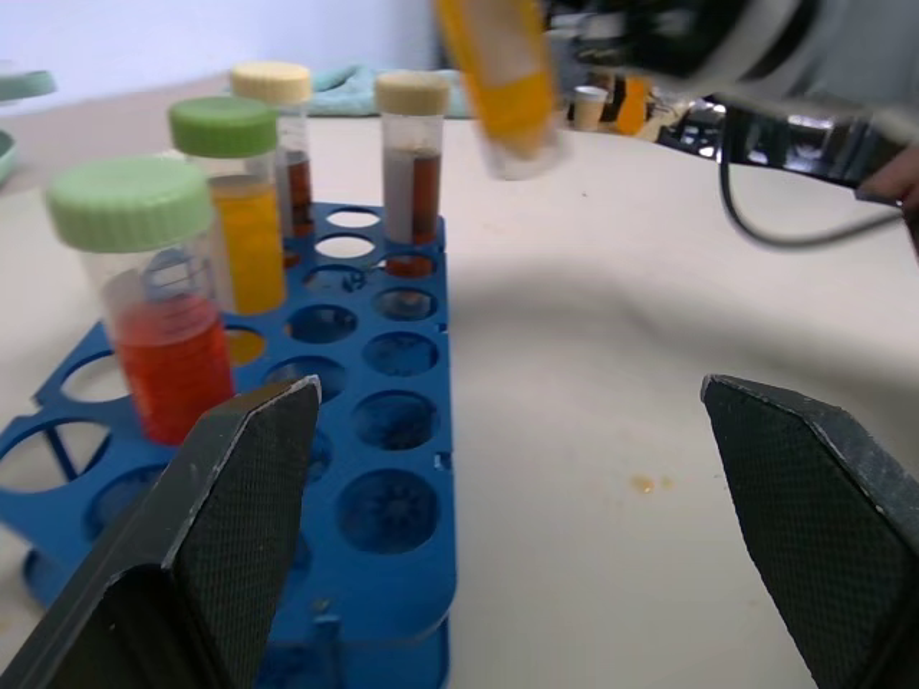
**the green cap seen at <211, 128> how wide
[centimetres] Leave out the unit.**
3.3

